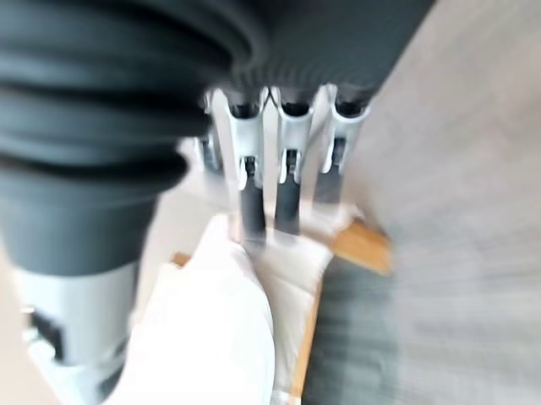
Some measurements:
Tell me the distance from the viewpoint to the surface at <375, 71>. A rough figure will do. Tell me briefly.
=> Approximately 8 centimetres.
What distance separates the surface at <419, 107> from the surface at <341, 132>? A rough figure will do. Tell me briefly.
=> Around 100 centimetres.
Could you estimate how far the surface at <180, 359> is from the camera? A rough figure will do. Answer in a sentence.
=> Its depth is about 61 centimetres.
